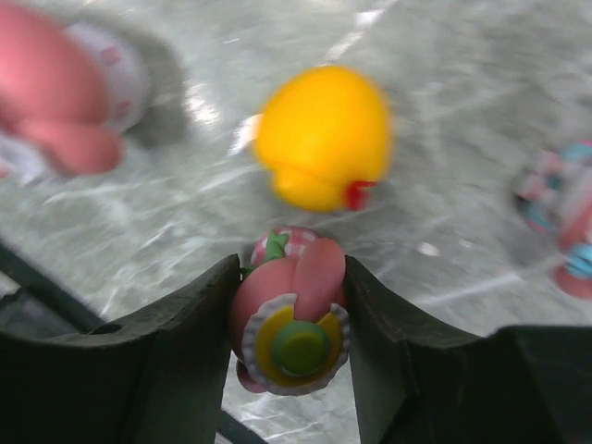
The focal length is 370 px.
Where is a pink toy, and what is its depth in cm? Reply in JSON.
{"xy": [289, 314], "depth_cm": 10.4}
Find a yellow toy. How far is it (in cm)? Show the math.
Pixel: (324, 136)
Opposite edges: (285, 200), (365, 79)
Size in pixels = √((365 − 285)² + (200 − 79)²) = 145 px
True size ≈ 3.7 cm
Depth = focal length × true size / size in pixels = 370 × 3.7 / 145 = 9.4 cm
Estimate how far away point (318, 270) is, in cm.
10.9
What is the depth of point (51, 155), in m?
0.092
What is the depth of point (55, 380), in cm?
4.6
